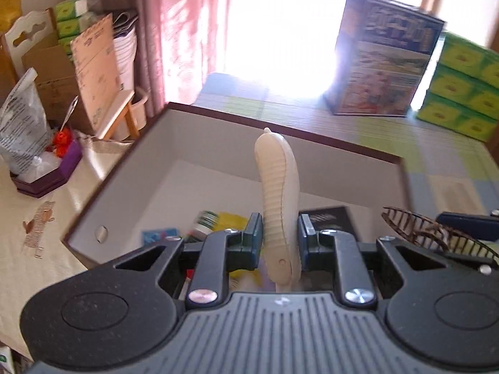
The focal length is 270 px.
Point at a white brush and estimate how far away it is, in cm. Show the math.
Location: (273, 155)
Edges: (263, 210), (298, 207)
Span in pixels = sqrt((298 - 263)^2 + (210 - 207)^2) = 35 px
Real span: about 1.9 cm
Distance from the camera = focal length * real span / span in pixels = 270 * 1.9 / 35 = 14.7 cm
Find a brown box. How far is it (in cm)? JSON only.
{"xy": [94, 79], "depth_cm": 84.3}
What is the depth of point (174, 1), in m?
1.190
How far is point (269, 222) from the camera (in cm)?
13.5
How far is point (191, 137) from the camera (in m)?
0.386
